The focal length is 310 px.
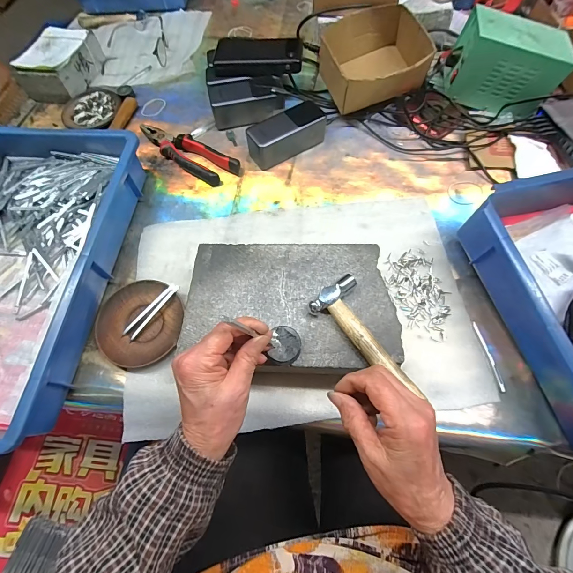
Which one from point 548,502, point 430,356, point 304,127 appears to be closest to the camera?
point 430,356

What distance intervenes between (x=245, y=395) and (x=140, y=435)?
201 mm

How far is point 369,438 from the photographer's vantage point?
24.8 cm

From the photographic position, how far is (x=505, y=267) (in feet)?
1.169

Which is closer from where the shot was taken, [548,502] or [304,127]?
[304,127]

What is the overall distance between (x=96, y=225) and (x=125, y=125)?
0.941ft

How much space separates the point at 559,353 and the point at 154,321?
0.458 metres

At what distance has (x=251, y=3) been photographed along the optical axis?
75.2 centimetres

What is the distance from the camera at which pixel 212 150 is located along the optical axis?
52.0 centimetres

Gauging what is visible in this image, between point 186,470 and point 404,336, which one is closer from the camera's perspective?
point 186,470

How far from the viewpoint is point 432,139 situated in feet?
1.709

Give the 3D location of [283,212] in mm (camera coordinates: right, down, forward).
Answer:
(-5, -116, 486)

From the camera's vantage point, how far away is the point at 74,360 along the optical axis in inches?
15.27

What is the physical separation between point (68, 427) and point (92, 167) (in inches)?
19.81

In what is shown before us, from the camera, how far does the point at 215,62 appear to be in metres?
0.541

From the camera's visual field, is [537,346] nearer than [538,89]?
Yes

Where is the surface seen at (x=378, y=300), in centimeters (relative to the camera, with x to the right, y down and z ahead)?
(10.6, 1.6, 36.2)

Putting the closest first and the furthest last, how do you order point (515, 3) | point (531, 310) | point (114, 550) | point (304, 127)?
point (114, 550) < point (531, 310) < point (304, 127) < point (515, 3)

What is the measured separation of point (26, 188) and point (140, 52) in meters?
0.408

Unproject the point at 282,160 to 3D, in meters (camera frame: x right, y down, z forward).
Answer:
(-0.007, -0.211, 0.521)

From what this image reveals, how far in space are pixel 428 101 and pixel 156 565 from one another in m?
0.699

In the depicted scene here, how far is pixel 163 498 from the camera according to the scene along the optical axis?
232 mm

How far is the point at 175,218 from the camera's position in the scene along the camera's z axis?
0.489 meters
